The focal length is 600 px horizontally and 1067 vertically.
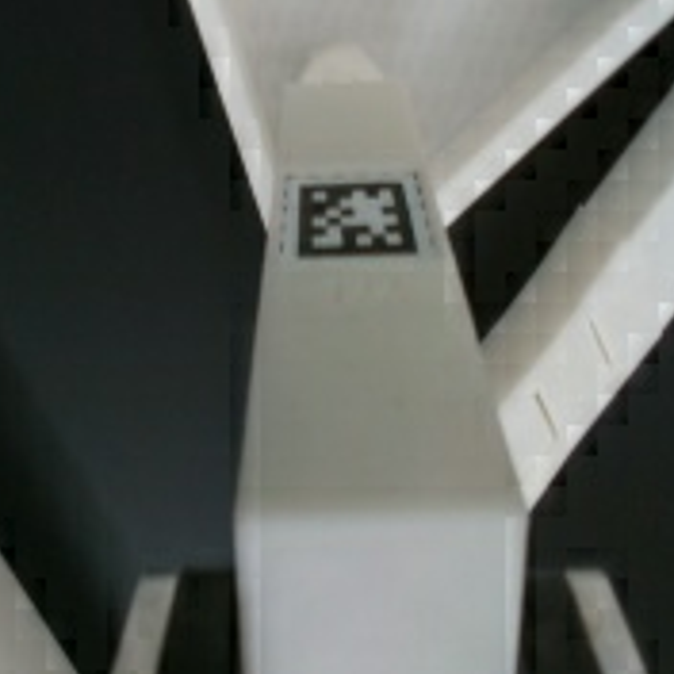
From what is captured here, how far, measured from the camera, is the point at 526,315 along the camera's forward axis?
20.1cm

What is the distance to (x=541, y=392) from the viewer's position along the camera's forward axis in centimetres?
18.9

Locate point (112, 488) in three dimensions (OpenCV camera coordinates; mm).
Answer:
(-81, 31, 220)

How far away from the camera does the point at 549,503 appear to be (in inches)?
8.98

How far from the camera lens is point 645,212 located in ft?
0.609

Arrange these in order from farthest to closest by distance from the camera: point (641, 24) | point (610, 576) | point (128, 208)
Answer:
point (610, 576)
point (128, 208)
point (641, 24)

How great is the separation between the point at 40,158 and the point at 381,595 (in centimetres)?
17.2

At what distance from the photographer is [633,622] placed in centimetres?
23.9

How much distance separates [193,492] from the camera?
222mm

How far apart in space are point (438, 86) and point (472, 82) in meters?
0.011

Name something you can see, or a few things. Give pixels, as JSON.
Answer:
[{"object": "held leg", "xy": [373, 411]}]

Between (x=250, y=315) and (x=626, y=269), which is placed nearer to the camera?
(x=626, y=269)

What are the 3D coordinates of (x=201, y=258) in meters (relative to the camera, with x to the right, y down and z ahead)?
(-0.046, -0.015, 0.205)

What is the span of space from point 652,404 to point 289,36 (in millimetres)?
150

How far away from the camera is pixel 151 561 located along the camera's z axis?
8.90 inches

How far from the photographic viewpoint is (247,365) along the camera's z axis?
0.214 meters

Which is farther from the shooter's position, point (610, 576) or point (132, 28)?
point (610, 576)

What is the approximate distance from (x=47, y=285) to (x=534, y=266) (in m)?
0.167
